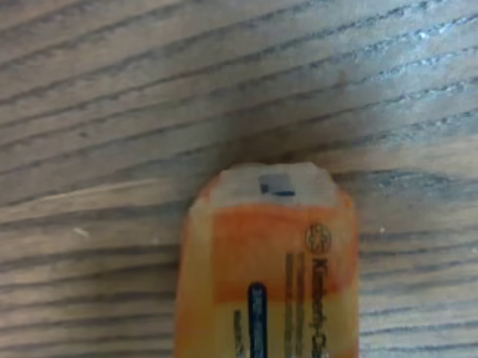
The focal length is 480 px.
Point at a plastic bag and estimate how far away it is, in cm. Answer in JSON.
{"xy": [267, 287], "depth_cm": 7.0}
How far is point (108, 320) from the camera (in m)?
0.126
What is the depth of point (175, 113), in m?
0.114
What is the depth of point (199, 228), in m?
0.073
